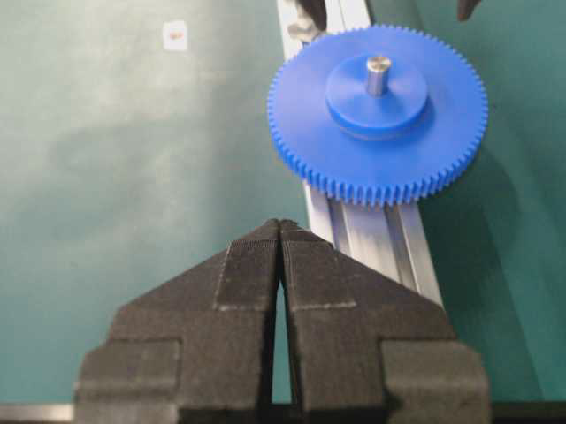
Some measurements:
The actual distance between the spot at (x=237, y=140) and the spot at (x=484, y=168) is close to 157 millimeters.
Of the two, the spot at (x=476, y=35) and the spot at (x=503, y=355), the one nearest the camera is the spot at (x=503, y=355).
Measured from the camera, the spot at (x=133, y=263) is 339 millimeters away.
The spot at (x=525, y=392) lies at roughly 286 millimeters from the camera.
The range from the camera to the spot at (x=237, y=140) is 379 millimeters.
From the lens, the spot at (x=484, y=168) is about 355 millimeters away.
